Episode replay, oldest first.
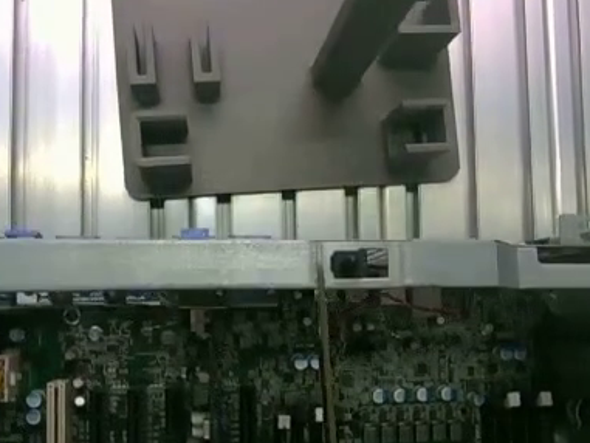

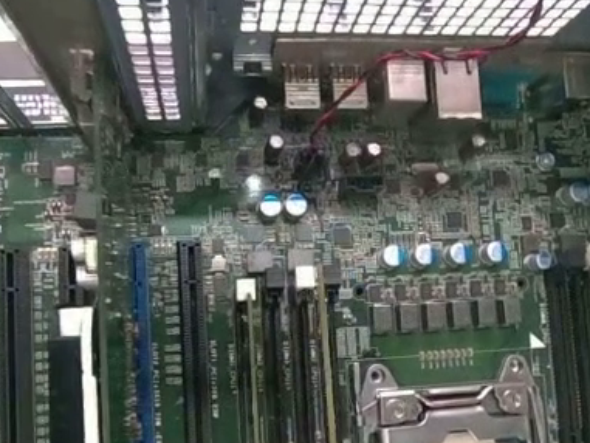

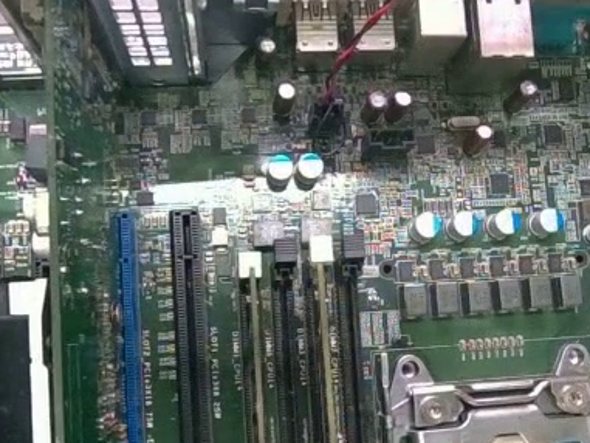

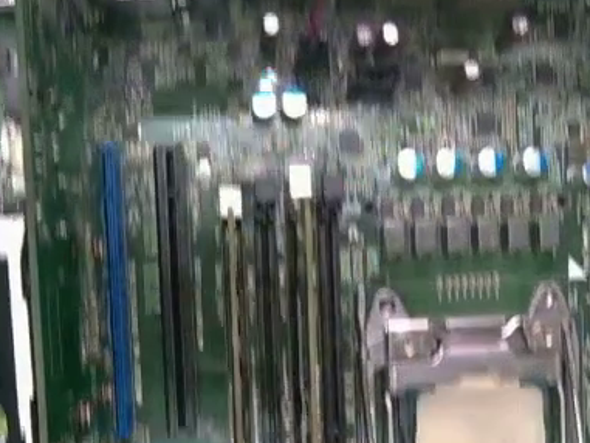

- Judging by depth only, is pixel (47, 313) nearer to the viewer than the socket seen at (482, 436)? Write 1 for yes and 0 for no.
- 1
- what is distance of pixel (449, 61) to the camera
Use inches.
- 8.0 inches
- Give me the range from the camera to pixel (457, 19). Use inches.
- 7.9 inches
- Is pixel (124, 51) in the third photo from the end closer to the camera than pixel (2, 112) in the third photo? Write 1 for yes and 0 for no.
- 1
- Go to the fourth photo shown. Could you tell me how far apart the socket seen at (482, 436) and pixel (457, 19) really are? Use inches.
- 5.3 inches
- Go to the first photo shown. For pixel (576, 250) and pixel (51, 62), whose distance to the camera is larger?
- pixel (51, 62)
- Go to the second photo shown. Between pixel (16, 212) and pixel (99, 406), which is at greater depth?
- pixel (16, 212)
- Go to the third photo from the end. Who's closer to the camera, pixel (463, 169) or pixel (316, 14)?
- pixel (316, 14)
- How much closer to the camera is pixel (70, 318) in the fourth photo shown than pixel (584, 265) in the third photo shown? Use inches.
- 2.3 inches
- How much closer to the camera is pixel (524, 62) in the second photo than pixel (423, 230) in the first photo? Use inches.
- 6.1 inches
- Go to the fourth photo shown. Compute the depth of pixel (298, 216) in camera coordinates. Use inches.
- 7.7 inches
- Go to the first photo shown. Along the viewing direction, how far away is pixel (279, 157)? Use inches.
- 14.8 inches
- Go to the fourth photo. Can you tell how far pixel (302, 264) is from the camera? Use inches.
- 7.8 inches
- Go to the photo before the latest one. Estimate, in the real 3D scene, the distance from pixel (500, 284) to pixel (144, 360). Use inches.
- 4.5 inches
